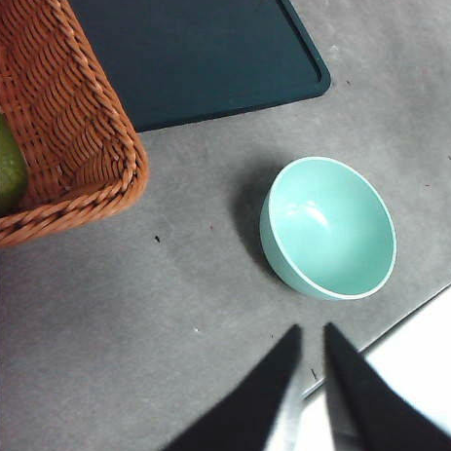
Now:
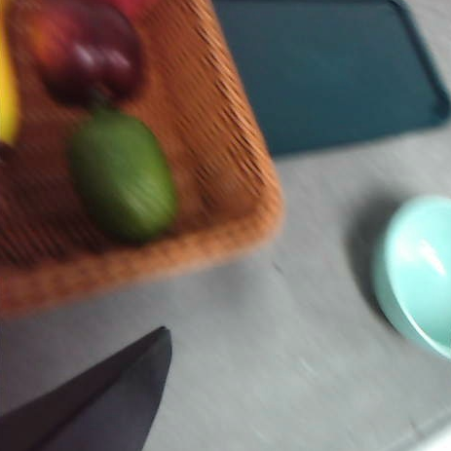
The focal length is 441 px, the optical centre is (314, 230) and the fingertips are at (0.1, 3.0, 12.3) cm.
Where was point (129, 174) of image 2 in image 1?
out of view
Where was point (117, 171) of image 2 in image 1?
out of view
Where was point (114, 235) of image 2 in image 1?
out of view
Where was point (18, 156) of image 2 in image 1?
out of view
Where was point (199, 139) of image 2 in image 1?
[49, 108]
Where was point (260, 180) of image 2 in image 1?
[119, 142]
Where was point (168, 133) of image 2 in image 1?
[16, 108]
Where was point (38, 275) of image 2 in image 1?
out of view
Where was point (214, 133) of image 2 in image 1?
[65, 99]
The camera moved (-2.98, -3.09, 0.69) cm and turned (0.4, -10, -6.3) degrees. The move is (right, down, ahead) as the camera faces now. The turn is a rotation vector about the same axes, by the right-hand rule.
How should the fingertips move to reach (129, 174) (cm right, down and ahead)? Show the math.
Same point in image 1: out of view, so can't triangulate
Depth by eye ≈ 24.6 cm
Right of the camera = (x − centre x) × depth ÷ focal length = (129 − 314) × 24.6 ÷ 441 = -10.3 cm
Down from the camera = (y − centre y) × depth ÷ focal length = (174 − 230) × 24.6 ÷ 441 = -3.1 cm
Offset = (right, down, depth) − fingertips = (-10.3, -3.1, 24.6) − (0.1, 3.0, 12.3) = (-10.4, -6.1, 12.3) cm
Would closing now pinch that exact spot? no
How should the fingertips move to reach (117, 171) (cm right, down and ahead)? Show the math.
Same point in image 1: out of view, so can't triangulate
Depth by eye ≈ 24.5 cm
Right of the camera ≈ -10.8 cm
Down from the camera ≈ -3.2 cm
Offset = (right, down, depth) − fingertips = (-10.8, -3.2, 24.5) − (0.1, 3.0, 12.3) = (-10.9, -6.2, 12.2) cm
Would closing now pinch that exact spot? no
